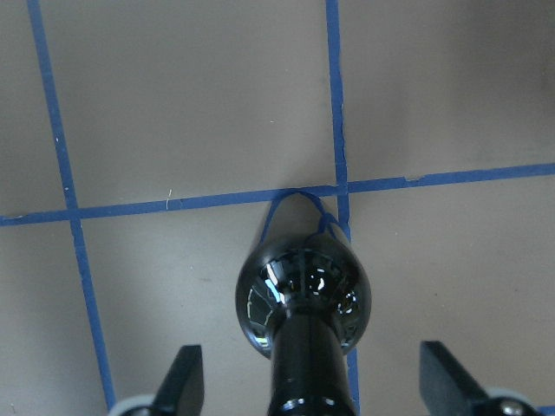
**Question:** Now find how far the spot at pixel x=395, y=291 is from the spot at pixel x=471, y=364. I need it in inches. Return JSON.
**Answer:** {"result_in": 4.2}

**Question:** Give me the depth of the spot at pixel x=471, y=364. I need it in inches. Return JSON.
**Answer:** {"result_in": 15.1}

**Question:** Not the pixel distance, the real one: how far is the spot at pixel x=116, y=194 from the spot at pixel x=113, y=202? I need it in inches. Return JSON.
**Answer:** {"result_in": 0.3}

**Question:** What's the z-distance of the spot at pixel x=42, y=371 from the camera? I need it in inches. Return JSON.
**Answer:** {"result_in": 15.5}

**Question:** need distance the spot at pixel x=118, y=203 to the spot at pixel x=42, y=371
I need it in inches. Return JSON.
**Answer:** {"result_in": 7.6}

